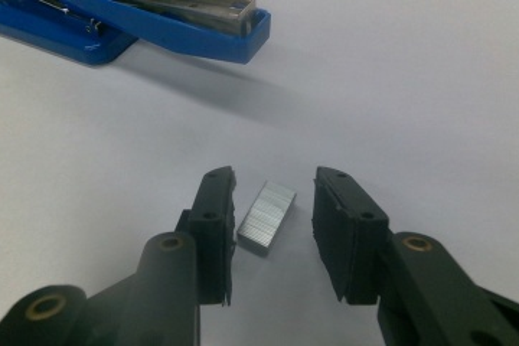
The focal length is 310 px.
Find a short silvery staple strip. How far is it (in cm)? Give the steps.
Pixel: (265, 214)
Edges: (250, 247), (280, 186)
Size in pixels = √((280 − 250)² + (247 − 186)²) = 68 px
Physical size ≈ 2.6 cm
Distance = focal length × physical size / size in pixels = 310 × 2.6 / 68 = 11.9 cm
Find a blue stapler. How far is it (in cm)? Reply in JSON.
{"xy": [84, 29], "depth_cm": 16.5}
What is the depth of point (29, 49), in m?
0.177
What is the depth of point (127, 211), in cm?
12.3
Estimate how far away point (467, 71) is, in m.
0.161
